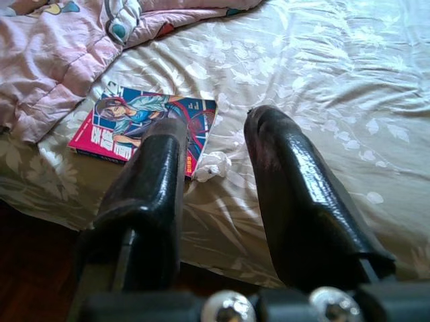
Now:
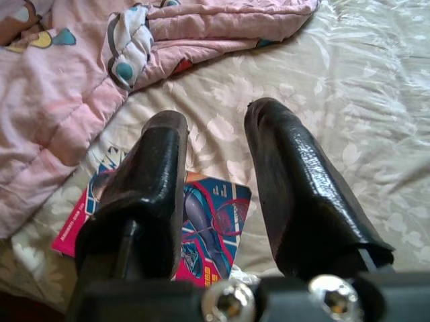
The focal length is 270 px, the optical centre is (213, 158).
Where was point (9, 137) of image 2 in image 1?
[33, 71]
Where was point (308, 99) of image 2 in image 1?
[267, 49]
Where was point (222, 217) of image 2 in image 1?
[195, 122]
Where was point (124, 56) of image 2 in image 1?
[118, 19]
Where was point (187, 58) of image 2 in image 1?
[168, 22]
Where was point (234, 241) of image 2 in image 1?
[204, 136]
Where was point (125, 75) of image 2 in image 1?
[120, 33]
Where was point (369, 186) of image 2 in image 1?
[311, 104]
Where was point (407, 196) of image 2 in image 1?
[341, 109]
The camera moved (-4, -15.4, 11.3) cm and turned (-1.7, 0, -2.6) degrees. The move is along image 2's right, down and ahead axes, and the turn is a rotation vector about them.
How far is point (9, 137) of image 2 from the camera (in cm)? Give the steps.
Same point in image 1: (33, 71)
Lens distortion: small
Corrected for the turn = (33, 71) rotated by (1.7, 0, 2.6) degrees = (35, 54)
Shift in y = 54 - 137 = -83 px
Pixels from centre = 54 - 158 = -104 px
Depth = (focal length * move down - pixels from centre * move ahead) / shift = (270 * (-15.4) - (-104) * 11.3) / (-83) = (-4158 - (-1175.2)) / (-83) = -2982.8 / (-83) = 35.9 cm
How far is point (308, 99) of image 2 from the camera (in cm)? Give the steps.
Same point in image 1: (267, 49)
Lens distortion: small
Corrected for the turn = (267, 49) rotated by (1.7, 0, 2.6) degrees = (273, 42)
Shift in y = 42 - 99 = -57 px
Pixels from centre = 42 - 158 = -116 px
Depth = (focal length * move down - pixels from centre * move ahead) / shift = (270 * (-15.4) - (-116) * 11.3) / (-57) = (-4158 - (-1310.8)) / (-57) = -2847.2 / (-57) = 50.0 cm
